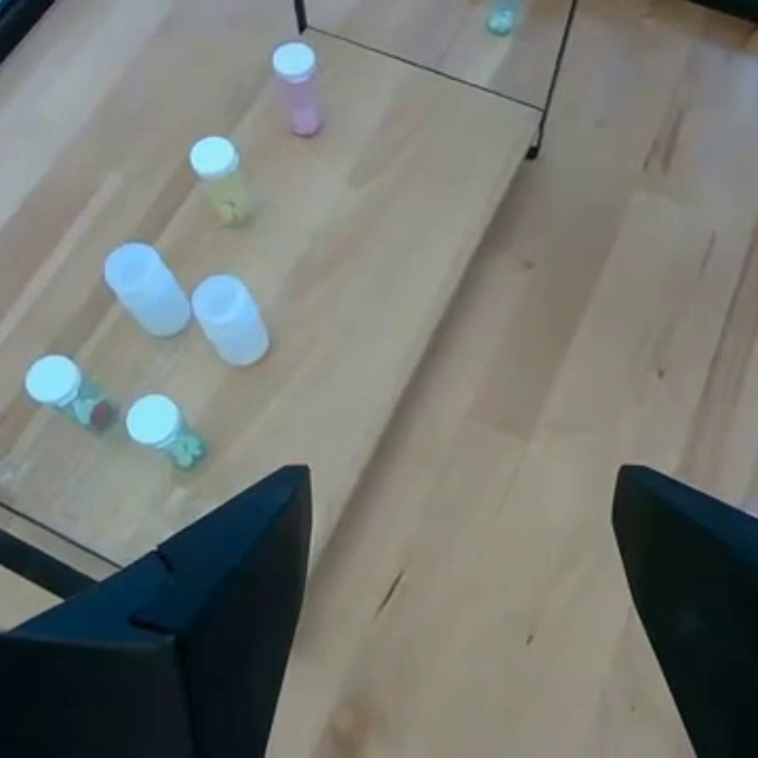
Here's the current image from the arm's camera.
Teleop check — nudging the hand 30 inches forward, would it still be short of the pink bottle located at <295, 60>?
no
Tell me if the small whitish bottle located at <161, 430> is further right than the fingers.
no
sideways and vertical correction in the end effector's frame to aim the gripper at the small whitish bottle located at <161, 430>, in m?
left: 0.132 and down: 0.085
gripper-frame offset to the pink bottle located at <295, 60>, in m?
left: 0.077, up: 0.103 and forward: 0.382
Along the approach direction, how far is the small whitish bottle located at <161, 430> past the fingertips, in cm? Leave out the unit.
22.2
